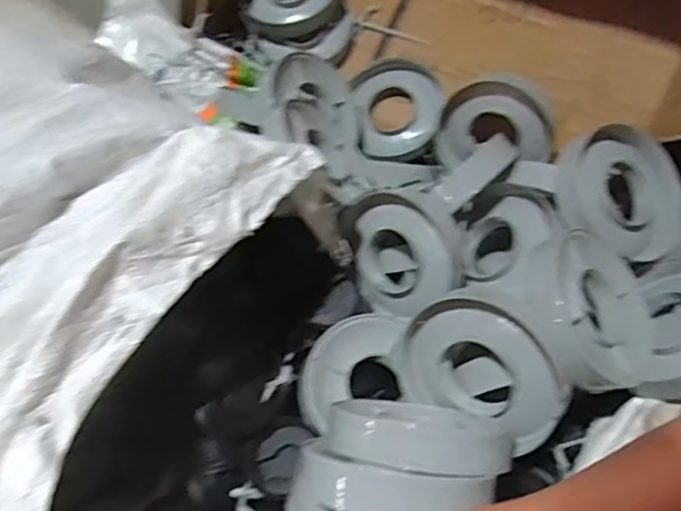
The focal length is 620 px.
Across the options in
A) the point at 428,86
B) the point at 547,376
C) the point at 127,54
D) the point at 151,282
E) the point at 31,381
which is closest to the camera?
the point at 31,381

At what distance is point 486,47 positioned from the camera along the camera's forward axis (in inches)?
36.47

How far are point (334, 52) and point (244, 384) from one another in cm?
59.4

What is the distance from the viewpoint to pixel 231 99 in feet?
2.865

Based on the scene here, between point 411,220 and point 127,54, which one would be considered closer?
point 411,220

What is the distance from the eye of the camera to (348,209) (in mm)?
731

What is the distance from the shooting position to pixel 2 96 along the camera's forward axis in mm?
597

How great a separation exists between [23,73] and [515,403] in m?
0.581

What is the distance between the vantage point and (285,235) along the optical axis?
671mm

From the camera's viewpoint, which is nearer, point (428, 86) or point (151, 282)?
point (151, 282)

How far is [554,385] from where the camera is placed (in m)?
0.545

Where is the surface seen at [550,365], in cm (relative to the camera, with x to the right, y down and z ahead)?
(18.6, 9.8, 54.5)

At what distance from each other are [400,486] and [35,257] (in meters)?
0.349

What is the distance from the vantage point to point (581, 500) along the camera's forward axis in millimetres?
277

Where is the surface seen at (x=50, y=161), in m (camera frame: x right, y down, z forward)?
(-0.244, -0.080, 0.520)

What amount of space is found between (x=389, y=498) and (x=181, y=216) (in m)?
0.270

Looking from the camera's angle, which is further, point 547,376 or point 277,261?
point 277,261

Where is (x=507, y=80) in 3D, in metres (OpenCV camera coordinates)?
(0.220, -0.230, 0.809)

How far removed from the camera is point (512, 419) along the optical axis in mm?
565

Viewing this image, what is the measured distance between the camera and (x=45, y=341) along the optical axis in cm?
43.4

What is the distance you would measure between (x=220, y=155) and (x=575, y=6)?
0.718 m

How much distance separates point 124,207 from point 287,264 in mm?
204

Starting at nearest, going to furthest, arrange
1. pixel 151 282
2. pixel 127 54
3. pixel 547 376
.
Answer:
pixel 151 282, pixel 547 376, pixel 127 54
